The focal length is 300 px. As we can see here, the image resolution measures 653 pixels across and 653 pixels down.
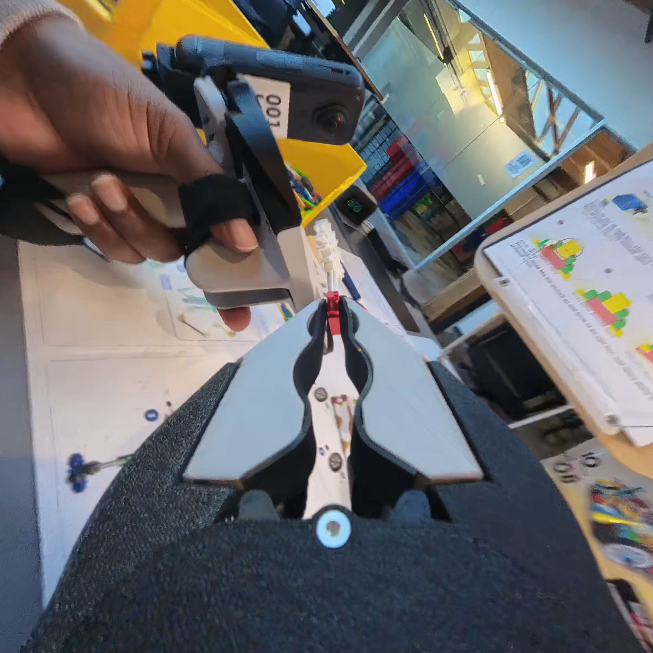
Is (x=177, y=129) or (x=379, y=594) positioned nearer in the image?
(x=379, y=594)

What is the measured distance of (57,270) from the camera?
0.577 ft

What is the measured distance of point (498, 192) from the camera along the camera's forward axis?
12.248 ft

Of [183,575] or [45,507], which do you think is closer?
[183,575]

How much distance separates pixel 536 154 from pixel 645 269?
4.277 m

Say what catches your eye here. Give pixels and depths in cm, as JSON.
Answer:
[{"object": "small red rod", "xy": [332, 310], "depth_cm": 14.0}]

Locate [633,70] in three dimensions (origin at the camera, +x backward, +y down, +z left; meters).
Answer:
(-2.951, -2.528, -3.057)

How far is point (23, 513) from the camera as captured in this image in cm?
11.6

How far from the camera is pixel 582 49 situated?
10.641ft

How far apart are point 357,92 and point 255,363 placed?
19.1 centimetres

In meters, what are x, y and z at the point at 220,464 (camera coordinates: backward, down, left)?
(-0.066, 0.030, 0.022)

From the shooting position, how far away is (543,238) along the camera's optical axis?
0.403 meters

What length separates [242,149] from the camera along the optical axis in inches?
5.70

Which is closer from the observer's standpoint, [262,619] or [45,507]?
[262,619]

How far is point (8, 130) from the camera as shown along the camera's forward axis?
131mm

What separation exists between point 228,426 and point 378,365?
45mm

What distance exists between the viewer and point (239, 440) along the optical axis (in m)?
0.071

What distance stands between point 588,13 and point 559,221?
5.001 metres
